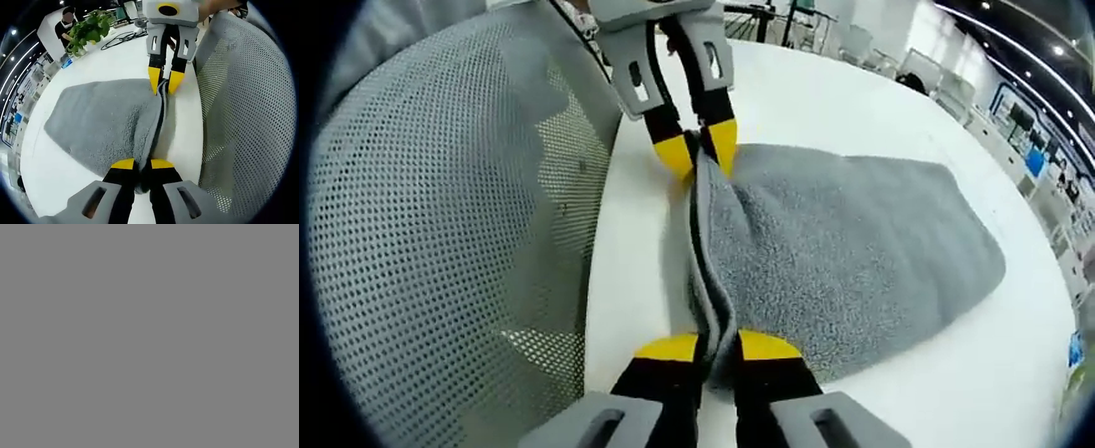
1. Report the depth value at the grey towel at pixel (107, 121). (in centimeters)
15.1
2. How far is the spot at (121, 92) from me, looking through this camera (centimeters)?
18.3
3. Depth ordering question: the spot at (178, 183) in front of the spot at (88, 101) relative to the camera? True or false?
True
